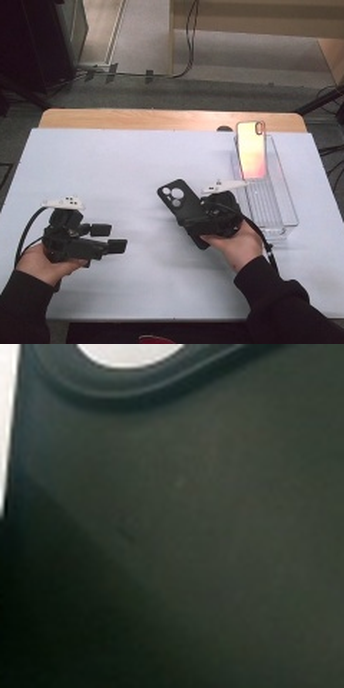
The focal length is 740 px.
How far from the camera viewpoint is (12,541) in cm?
11.1

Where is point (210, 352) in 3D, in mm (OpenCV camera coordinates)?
(6, -27, 119)

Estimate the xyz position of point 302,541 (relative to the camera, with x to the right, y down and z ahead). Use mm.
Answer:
(18, 3, 100)

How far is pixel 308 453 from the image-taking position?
0.349 feet

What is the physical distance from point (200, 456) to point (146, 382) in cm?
1.8

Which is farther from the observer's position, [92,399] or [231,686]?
[92,399]

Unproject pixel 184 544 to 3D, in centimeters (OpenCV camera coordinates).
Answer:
(0.2, 0.4, 10.2)

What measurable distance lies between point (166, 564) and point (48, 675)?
2.2 centimetres

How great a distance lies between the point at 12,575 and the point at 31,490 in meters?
0.01

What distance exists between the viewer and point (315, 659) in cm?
9.4

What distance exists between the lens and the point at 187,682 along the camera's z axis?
95mm

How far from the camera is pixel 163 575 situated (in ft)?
0.33

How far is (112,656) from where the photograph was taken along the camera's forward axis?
9.9cm

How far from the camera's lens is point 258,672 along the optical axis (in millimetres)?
94

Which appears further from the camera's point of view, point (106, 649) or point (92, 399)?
point (92, 399)

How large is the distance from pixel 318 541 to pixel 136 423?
0.114ft

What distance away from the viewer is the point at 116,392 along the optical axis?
0.12 m

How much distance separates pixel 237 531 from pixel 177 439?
19mm

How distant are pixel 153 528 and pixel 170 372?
0.094ft

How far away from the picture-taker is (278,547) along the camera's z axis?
0.10 m
